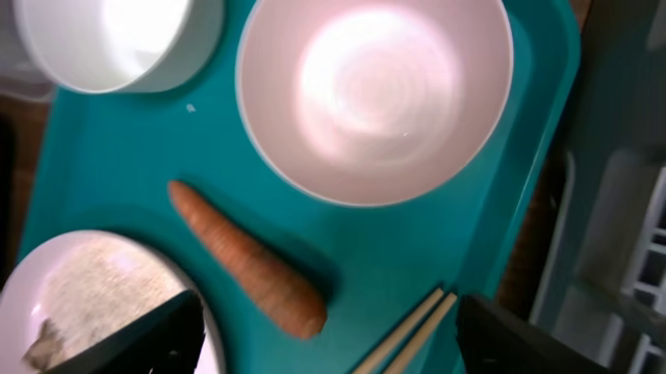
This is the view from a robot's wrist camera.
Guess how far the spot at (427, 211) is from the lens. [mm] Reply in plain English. In this image, the depth of the spot at (427, 211) is roughly 190 millimetres.
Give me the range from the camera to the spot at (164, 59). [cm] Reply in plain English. The spot at (164, 59) is at a depth of 17.8 centimetres.
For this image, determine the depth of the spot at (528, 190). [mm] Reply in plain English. The spot at (528, 190) has a depth from the camera of 167 millimetres.
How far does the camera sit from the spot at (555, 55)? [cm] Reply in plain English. Looking through the camera, the spot at (555, 55) is about 16.3 centimetres away.
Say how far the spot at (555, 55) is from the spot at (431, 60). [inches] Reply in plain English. Straight-line distance, the spot at (555, 55) to the spot at (431, 60): 2.3 inches.
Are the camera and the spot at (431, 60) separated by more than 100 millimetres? Yep
